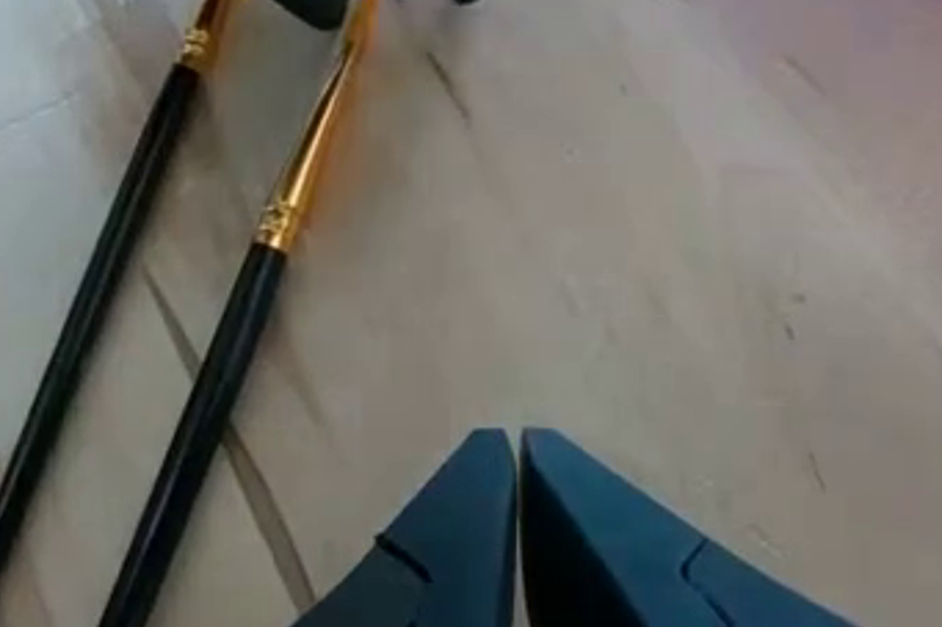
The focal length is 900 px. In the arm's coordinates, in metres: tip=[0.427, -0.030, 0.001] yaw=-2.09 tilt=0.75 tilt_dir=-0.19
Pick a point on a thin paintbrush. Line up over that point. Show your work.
Thin paintbrush: pixel (203, 426)
Going straight down, the gripper lands at: (544, 483)
Offset right in the picture: about -0.048 m
Offset up in the picture: about 0.009 m
Picture right, in the arm's axes = (cos(yaw), sin(yaw)) = (cos(-2.09), sin(-2.09)) = (-0.496, -0.868)
Picture up, in the arm's axes = (-sin(yaw), cos(yaw)) = (0.868, -0.496)
Move = offset right * picture right + offset up * picture up = -0.048 * (-0.496, -0.868) + 0.009 * (0.868, -0.496) = (0.032, 0.037) m
New position = tip + move = (0.427, -0.030) + (0.032, 0.037) = (0.459, 0.007) m
Length of the move = sqrt(0.032^2 + 0.037^2) = 0.049 m
Lined up already (within 0.02 m)? 0.049 >= 0.02, so no
